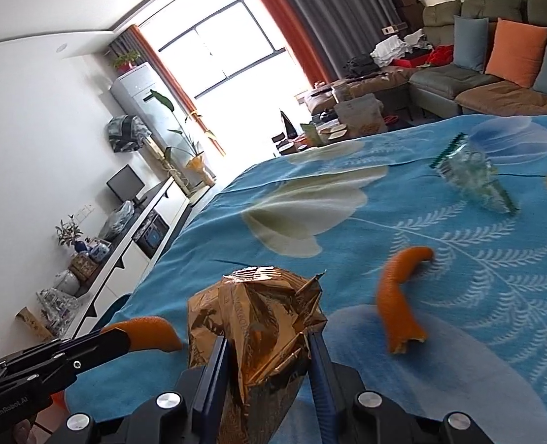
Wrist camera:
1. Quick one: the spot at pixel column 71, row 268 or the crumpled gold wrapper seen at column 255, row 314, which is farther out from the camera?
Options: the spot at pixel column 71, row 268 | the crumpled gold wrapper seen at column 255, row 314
the spot at pixel column 71, row 268
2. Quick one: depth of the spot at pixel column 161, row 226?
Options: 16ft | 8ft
8ft
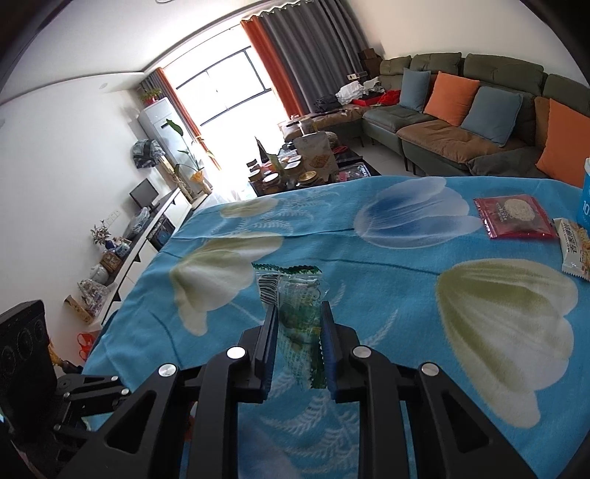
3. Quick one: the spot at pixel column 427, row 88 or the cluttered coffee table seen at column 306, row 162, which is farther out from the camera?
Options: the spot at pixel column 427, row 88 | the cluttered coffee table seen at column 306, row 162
the spot at pixel column 427, row 88
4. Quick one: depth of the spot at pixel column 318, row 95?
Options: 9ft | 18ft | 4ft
9ft
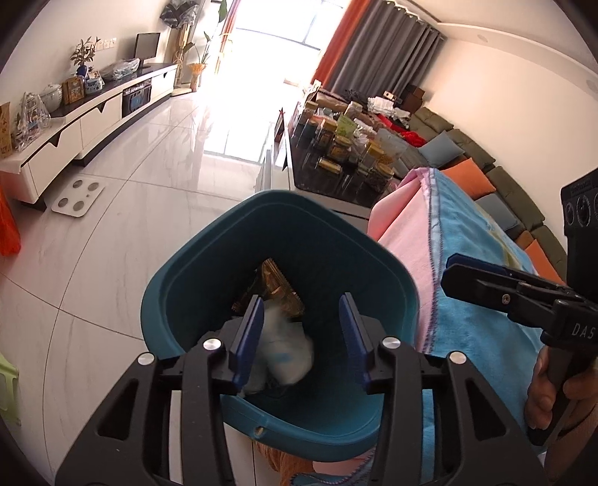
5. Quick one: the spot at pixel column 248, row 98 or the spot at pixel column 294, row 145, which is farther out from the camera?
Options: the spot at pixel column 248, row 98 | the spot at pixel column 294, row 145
the spot at pixel column 248, row 98
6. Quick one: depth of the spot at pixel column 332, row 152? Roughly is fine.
3ft
